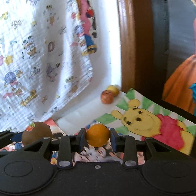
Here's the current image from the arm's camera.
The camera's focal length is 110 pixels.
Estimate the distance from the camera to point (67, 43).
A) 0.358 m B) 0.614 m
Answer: A) 0.358 m
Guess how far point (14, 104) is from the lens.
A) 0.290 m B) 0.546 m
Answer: A) 0.290 m
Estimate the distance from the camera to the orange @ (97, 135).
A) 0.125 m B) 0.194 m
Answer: A) 0.125 m
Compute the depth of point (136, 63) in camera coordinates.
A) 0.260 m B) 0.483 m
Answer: B) 0.483 m
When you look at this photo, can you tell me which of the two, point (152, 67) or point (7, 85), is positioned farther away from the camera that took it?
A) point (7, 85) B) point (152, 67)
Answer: B) point (152, 67)
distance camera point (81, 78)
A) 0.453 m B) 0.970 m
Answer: A) 0.453 m
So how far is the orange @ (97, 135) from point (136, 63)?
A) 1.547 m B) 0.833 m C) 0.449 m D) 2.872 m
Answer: C) 0.449 m
